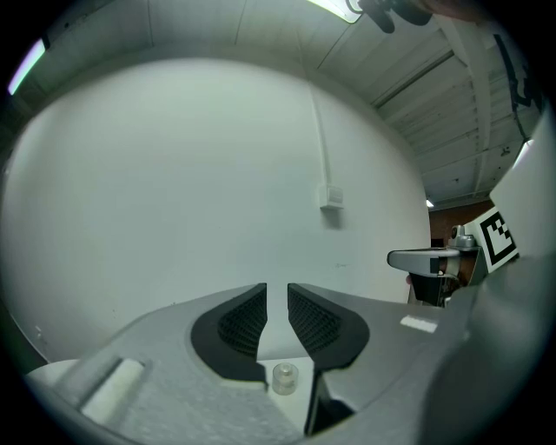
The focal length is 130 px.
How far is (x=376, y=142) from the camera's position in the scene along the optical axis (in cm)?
79.0

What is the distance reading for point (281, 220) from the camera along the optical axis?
428 millimetres

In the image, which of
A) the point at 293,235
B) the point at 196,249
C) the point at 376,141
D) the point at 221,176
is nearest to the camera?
the point at 196,249

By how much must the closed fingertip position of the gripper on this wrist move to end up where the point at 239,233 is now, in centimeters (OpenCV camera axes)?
(-12.2, -1.7, 26.7)

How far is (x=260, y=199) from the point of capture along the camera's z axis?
1.352 ft

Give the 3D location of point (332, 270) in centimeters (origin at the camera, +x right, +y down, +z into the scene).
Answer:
(21.2, 19.4, 47.3)

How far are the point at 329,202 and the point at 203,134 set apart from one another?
1.670ft

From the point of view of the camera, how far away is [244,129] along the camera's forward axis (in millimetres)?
424

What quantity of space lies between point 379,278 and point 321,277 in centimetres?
42.8

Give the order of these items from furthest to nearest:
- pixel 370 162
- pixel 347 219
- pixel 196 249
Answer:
pixel 370 162 → pixel 347 219 → pixel 196 249

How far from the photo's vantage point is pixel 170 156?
326 mm

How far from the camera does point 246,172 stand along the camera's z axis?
40.7cm

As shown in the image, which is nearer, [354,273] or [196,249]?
[196,249]

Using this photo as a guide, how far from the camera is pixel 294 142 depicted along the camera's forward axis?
0.49 m

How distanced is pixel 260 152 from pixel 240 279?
1.397 feet

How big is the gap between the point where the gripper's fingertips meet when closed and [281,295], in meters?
0.34

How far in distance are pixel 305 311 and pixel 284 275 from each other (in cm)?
34.1

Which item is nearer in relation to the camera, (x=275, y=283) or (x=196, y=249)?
(x=196, y=249)

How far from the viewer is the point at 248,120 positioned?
0.43 m

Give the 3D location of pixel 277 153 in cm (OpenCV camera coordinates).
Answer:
(-0.2, -25.4, 45.7)

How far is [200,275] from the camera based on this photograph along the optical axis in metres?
0.32

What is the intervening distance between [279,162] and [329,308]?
1.547 ft

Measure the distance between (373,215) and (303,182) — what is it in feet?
1.51

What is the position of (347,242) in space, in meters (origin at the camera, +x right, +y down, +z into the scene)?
(0.295, 0.089, 0.519)

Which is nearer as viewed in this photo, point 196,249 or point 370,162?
point 196,249

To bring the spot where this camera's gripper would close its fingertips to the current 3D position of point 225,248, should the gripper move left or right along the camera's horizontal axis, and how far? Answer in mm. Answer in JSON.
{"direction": "left", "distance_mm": 159}

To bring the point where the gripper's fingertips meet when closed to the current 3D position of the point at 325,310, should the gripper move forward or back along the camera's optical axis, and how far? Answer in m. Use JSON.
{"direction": "back", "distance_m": 0.042}
